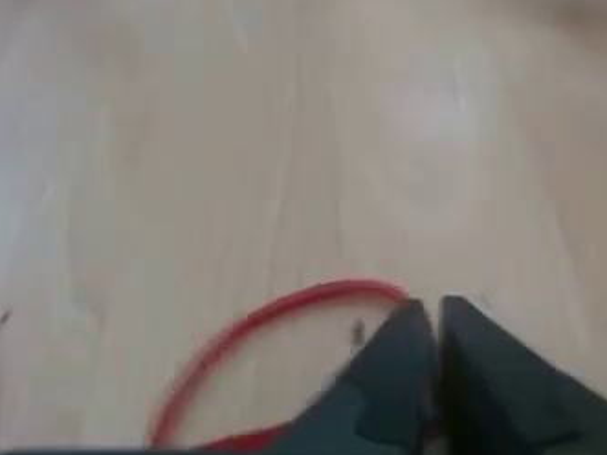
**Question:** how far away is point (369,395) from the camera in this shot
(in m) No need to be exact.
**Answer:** Depth: 0.07 metres.

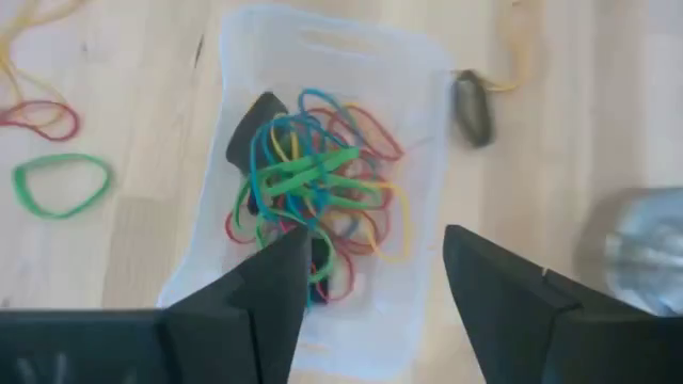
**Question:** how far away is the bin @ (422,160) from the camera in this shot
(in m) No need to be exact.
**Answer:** Depth: 0.28 metres.

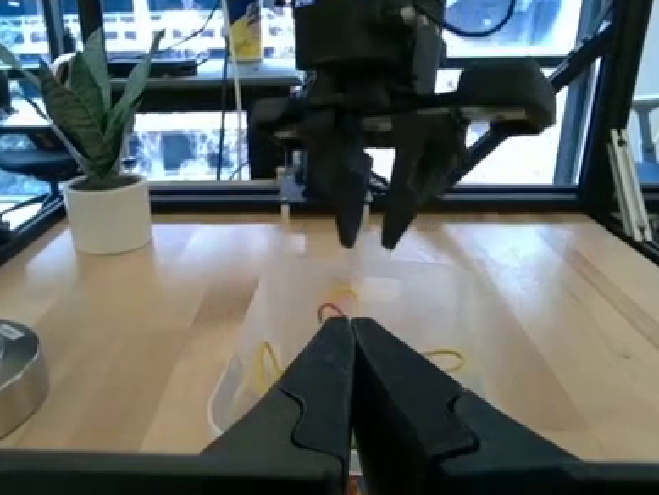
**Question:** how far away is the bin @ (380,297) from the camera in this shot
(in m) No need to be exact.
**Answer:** Depth: 0.53 metres.

